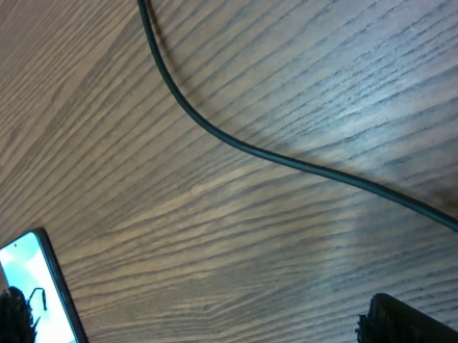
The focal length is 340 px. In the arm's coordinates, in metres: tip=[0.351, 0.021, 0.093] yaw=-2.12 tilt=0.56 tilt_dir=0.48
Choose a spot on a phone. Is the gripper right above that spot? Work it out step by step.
Phone: at (28, 261)
Where the gripper would land: (296, 224)
Offset right in the picture ≈ -0.233 m
Offset up in the picture ≈ -0.064 m
Picture right, in the arm's axes = (cos(yaw), sin(yaw)) = (cos(-2.12), sin(-2.12)) = (-0.522, -0.853)
Picture up, in the arm's axes = (-sin(yaw), cos(yaw)) = (0.853, -0.522)
Move = offset right × picture right + offset up × picture up = -0.233 × (-0.522, -0.853) + (-0.064) × (0.853, -0.522) = (0.067, 0.232) m
Goal = tip + move = (0.351, 0.021) + (0.067, 0.232) = (0.418, 0.253) m
Distance to move = √(0.067² + 0.232²) = 0.241 m
Lined up (within 0.02 m)? 0.241 ≥ 0.02, so no
